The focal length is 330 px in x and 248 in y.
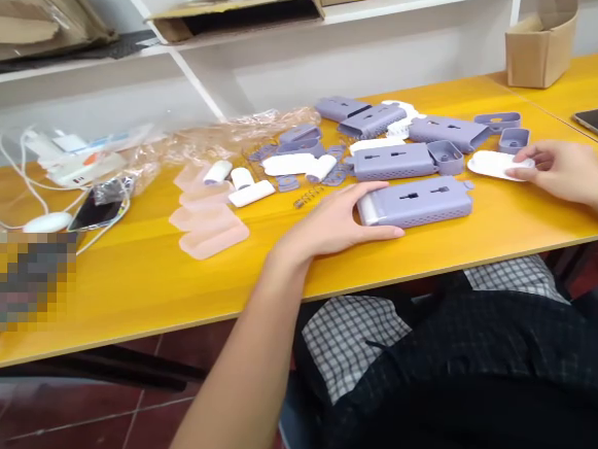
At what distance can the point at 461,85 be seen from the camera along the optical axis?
627mm

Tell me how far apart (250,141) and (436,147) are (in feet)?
1.172

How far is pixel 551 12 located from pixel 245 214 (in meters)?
0.800

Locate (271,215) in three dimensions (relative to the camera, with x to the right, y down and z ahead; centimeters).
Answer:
(-3.6, -1.8, 50.3)

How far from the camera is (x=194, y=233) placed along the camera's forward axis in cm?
48.8

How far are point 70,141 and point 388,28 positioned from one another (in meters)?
0.909

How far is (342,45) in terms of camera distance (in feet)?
3.000

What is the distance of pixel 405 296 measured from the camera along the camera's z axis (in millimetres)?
612

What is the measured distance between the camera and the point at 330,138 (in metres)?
0.611

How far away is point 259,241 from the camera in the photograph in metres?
0.475

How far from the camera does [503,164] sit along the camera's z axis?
1.276 ft

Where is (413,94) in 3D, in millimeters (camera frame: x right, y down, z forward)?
(248, -380, 648)

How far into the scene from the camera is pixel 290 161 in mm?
551

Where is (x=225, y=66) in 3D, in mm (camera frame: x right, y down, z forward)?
(-209, -584, 901)

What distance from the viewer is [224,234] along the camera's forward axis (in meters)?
0.483
